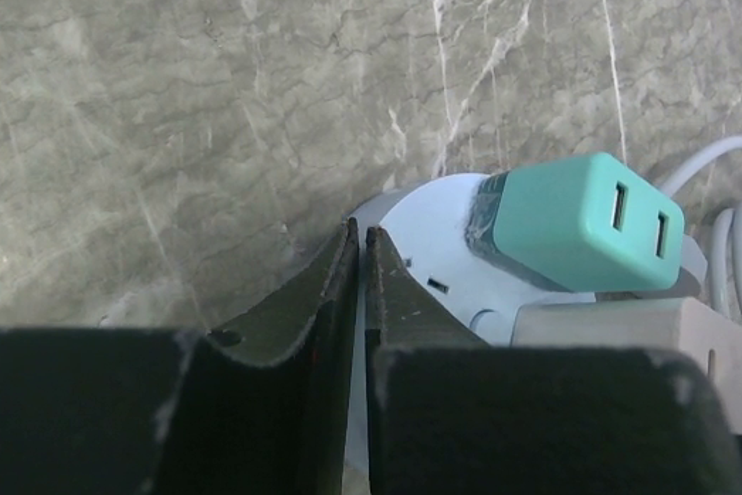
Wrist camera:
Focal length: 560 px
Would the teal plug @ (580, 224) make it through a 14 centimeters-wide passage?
yes

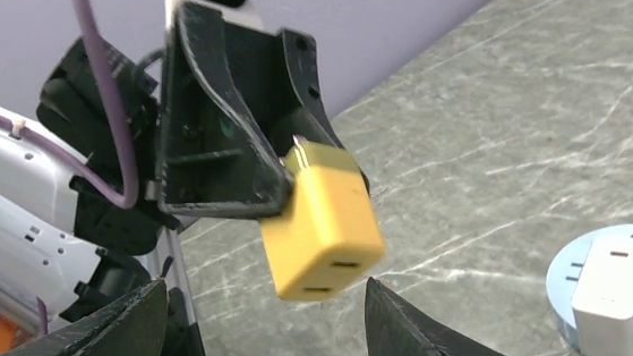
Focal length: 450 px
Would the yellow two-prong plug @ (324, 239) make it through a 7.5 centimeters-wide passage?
yes

